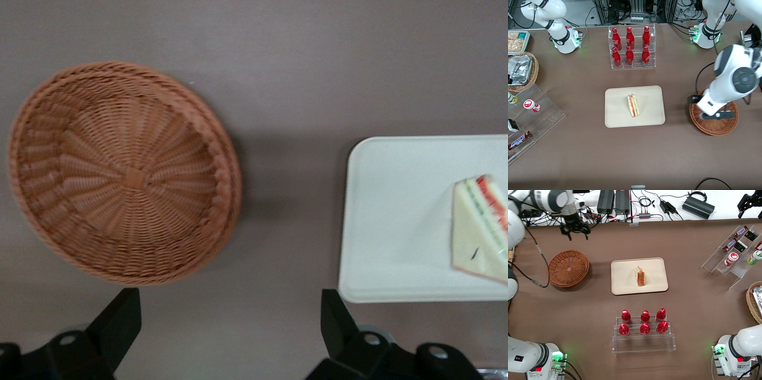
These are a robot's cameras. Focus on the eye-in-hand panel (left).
Q: I need the width of the basket near <123, 170>. In cm, please. Number only.
A: 28.8
Q: Checking: how far is the basket near <123, 170> from my camera right now (cm)? Number only.
A: 42.5
